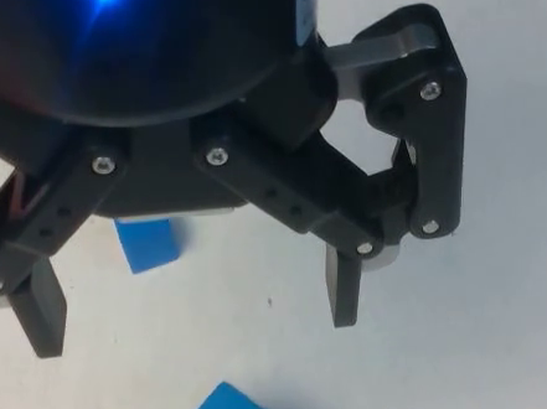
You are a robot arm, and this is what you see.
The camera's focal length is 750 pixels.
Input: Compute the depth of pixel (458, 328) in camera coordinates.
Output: Around 15.8 in.
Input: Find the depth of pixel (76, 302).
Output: Around 16.7 in.
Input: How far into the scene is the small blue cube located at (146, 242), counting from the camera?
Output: Around 16.7 in.
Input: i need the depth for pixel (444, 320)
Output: Around 15.9 in.
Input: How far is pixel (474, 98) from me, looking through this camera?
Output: Around 19.6 in.
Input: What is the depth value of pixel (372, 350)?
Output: Around 15.6 in.
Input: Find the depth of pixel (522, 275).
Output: Around 16.4 in.
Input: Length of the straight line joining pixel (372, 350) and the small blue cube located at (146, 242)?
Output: Around 5.4 in.
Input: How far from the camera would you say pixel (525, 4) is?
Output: Around 21.7 in.
